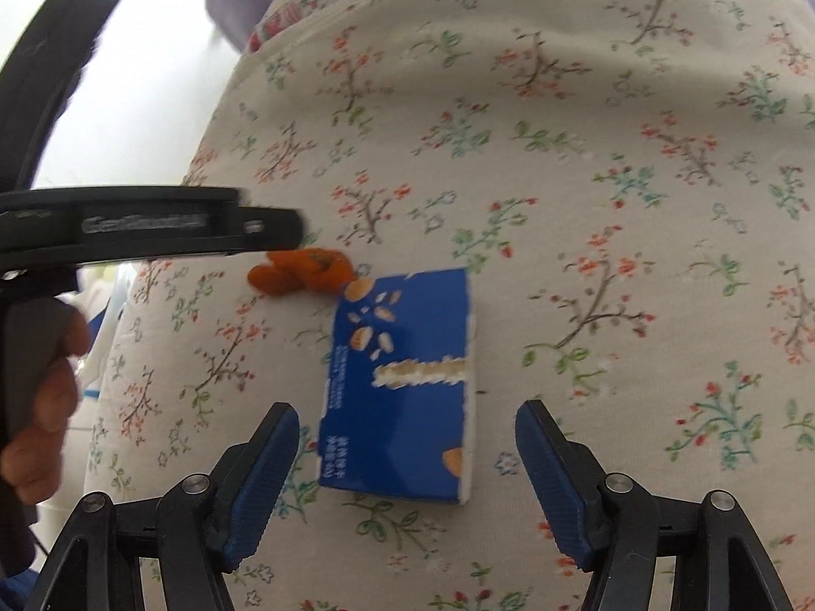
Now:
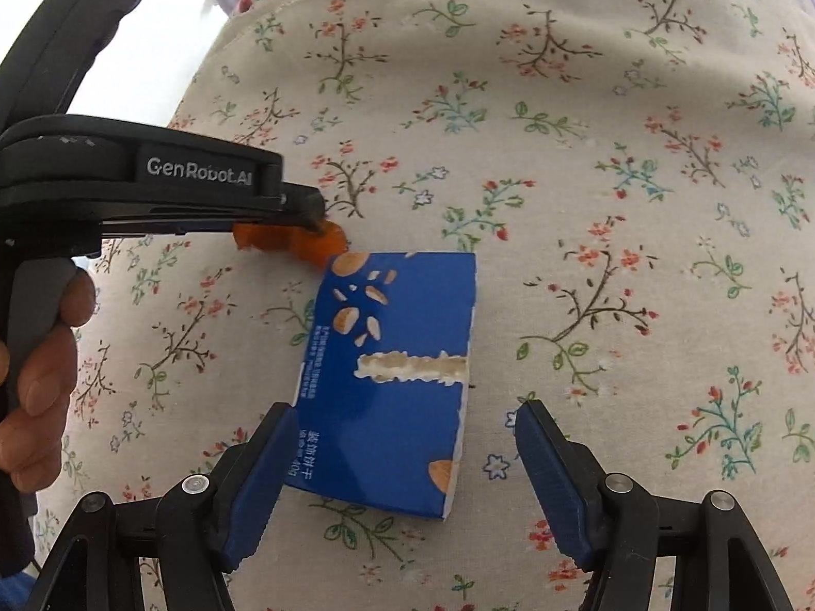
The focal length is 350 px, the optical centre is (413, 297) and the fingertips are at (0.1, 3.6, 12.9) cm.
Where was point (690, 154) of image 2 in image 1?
[686, 156]
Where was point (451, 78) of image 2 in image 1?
[454, 103]
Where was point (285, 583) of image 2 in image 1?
[321, 576]
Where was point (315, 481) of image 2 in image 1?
[346, 479]
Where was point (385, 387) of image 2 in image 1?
[399, 392]
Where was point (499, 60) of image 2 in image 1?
[498, 84]
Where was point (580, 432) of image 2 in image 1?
[583, 429]
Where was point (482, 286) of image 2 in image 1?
[489, 302]
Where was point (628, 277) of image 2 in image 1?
[626, 283]
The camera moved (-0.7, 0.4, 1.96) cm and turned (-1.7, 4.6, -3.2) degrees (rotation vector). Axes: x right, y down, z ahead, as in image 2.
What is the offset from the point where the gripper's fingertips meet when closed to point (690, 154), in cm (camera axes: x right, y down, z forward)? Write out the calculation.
Match in image 1: (686, 156)
Lens distortion: too large to triangulate
Estimated depth ≈ 17.3 cm
Right of the camera ≈ 19.4 cm
Down from the camera ≈ -10.1 cm
Offset = (right, down, depth) - fingertips = (19.4, -10.1, 17.3) - (0.1, 3.6, 12.9) = (19.3, -13.7, 4.4) cm
Is that point where the fingertips would close? no
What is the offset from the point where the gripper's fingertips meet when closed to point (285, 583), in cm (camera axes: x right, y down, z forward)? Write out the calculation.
Match in image 1: (321, 576)
Lens distortion: too large to triangulate
Estimated depth ≈ 11.8 cm
Right of the camera ≈ -6.2 cm
Down from the camera ≈ 13.8 cm
Offset = (right, down, depth) - fingertips = (-6.2, 13.8, 11.8) - (0.1, 3.6, 12.9) = (-6.3, 10.2, -1.1) cm
Is that point where the fingertips would close? no
